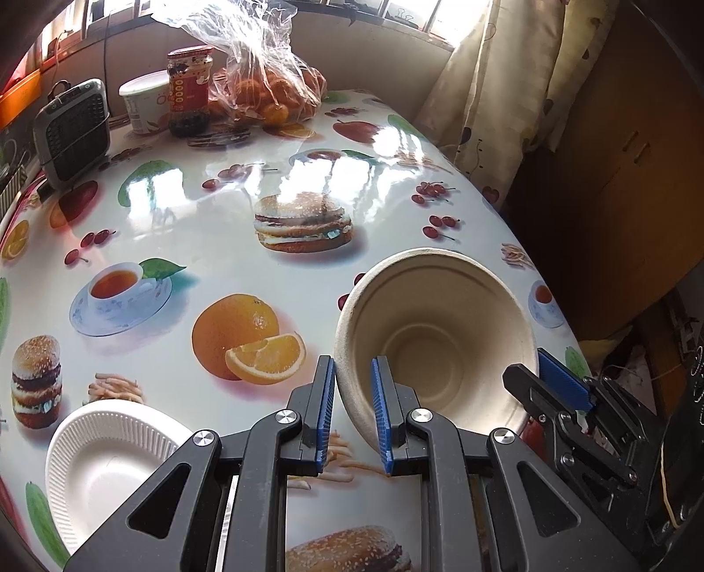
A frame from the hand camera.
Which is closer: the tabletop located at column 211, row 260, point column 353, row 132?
the tabletop located at column 211, row 260
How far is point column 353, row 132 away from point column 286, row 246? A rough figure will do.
11 inches
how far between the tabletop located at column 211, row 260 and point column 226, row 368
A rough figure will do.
4 inches
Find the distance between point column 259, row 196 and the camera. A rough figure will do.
10 inches
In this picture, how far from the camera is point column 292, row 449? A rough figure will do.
3 inches
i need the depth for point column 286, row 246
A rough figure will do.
9 inches
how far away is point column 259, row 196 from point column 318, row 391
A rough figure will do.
9 inches
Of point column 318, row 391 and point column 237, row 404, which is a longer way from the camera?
point column 237, row 404
